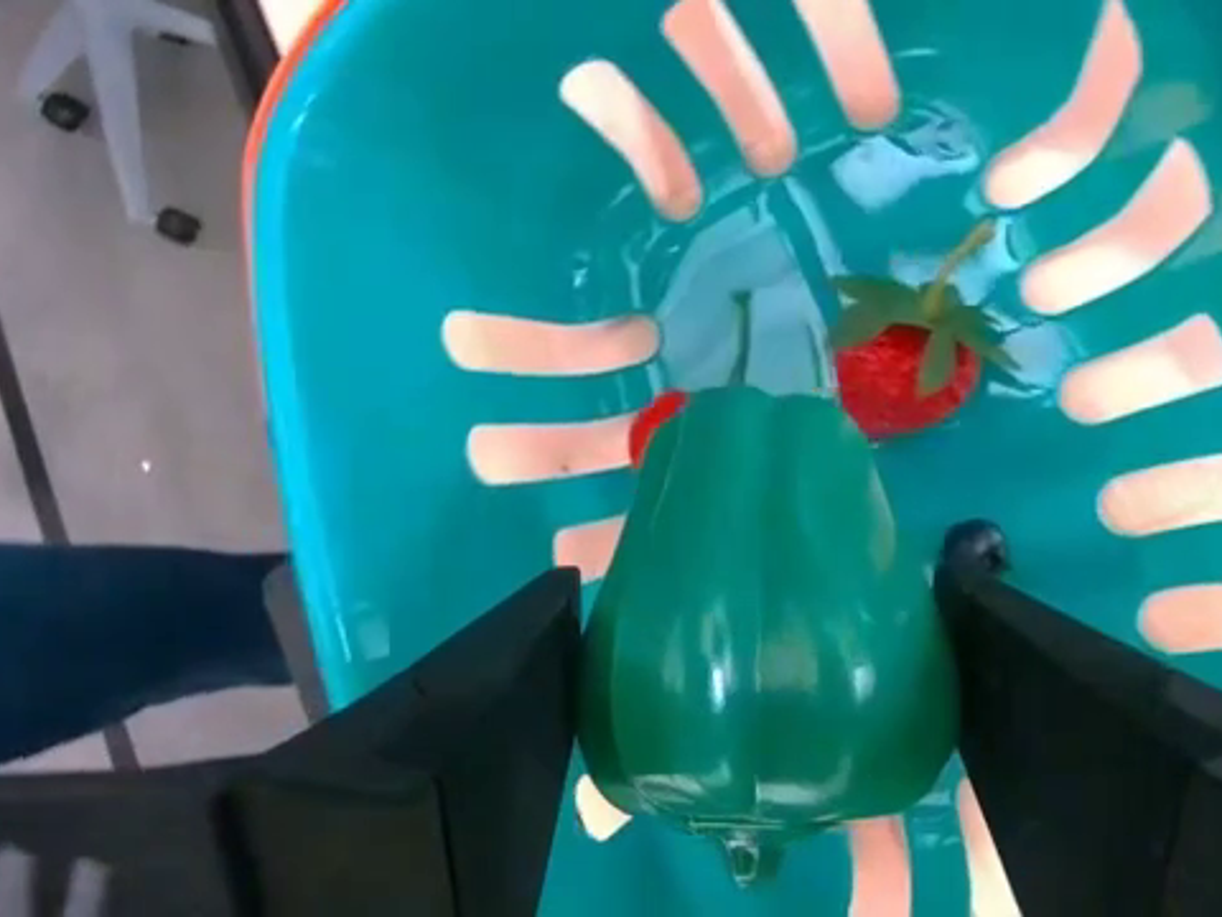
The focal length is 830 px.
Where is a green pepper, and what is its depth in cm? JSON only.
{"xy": [767, 610], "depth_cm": 8.6}
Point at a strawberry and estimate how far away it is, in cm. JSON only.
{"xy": [905, 368], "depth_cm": 17.3}
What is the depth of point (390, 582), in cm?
15.0
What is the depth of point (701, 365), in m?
0.220
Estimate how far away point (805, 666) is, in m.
0.084
